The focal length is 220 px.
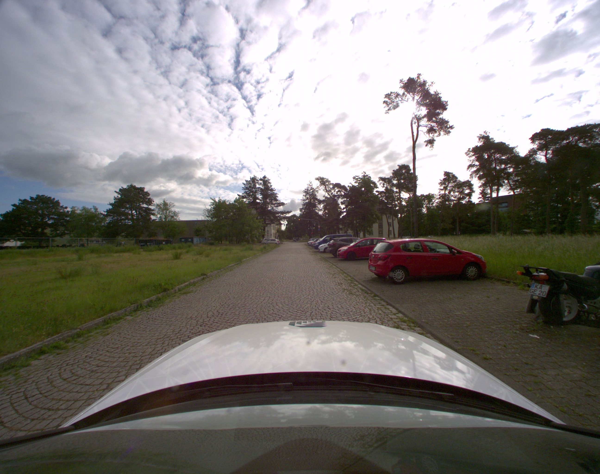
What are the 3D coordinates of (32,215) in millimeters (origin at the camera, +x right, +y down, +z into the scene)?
(-78450, -5802, 64799)

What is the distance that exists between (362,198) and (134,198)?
217 ft

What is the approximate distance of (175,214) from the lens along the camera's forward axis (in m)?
73.2

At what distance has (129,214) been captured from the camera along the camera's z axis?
68029mm

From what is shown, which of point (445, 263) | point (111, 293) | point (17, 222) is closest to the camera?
point (111, 293)

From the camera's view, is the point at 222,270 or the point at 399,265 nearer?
the point at 399,265

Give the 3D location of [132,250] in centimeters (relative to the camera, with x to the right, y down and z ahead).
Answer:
(-1929, 161, 2518)

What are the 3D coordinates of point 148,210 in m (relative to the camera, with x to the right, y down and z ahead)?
(-48.38, -7.62, 69.95)

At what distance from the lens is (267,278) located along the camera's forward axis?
27.4 ft

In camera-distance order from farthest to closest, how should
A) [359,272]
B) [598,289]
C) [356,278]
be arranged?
[359,272]
[356,278]
[598,289]

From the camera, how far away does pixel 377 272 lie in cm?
768

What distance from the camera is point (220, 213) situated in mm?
46370

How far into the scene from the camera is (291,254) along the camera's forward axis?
2167 cm

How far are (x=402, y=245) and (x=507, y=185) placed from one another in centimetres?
5240

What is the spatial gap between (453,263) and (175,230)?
260 feet

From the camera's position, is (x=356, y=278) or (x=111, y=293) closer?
(x=111, y=293)

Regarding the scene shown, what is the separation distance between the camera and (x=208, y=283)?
8.17 meters

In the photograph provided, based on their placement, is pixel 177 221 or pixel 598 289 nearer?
pixel 598 289

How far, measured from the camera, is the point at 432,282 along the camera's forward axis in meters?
7.44

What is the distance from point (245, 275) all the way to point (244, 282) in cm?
162

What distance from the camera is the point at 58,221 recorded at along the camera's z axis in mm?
69414

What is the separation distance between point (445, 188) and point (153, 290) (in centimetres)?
8254

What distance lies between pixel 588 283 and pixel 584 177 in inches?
2256
